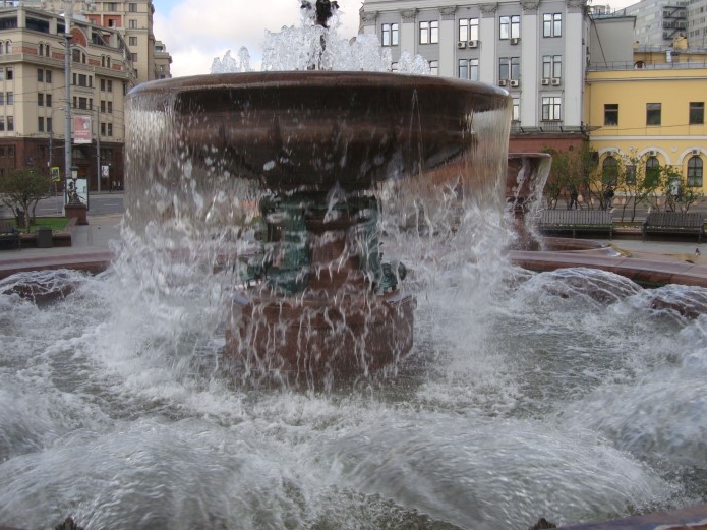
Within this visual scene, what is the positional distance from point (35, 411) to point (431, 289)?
17.1ft

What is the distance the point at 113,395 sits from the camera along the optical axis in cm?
463

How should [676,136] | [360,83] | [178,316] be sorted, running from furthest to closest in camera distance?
1. [676,136]
2. [178,316]
3. [360,83]

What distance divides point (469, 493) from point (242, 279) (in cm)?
298

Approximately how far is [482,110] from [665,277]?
315cm

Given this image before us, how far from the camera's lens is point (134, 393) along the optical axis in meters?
4.68

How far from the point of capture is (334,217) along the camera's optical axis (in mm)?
5249

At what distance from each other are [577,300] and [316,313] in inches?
129

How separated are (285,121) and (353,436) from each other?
1.83 m

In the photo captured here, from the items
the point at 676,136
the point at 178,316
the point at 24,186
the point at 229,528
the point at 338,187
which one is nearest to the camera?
the point at 229,528

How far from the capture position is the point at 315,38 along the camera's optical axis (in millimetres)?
6008

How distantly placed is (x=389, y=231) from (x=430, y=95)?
285 cm

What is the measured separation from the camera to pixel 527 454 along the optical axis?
10.7 ft

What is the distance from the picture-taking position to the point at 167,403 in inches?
177

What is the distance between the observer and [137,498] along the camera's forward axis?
289 centimetres

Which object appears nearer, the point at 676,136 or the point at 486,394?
the point at 486,394

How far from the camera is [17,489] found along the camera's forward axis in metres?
2.96

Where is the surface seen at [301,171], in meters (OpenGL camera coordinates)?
(-0.32, 0.58, -4.82)

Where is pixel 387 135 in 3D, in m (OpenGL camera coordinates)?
(0.19, 0.75, -4.51)

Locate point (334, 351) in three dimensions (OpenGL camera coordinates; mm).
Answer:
(-124, -555, -4990)

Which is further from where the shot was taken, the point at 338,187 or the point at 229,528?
the point at 338,187

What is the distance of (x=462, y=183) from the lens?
561 cm
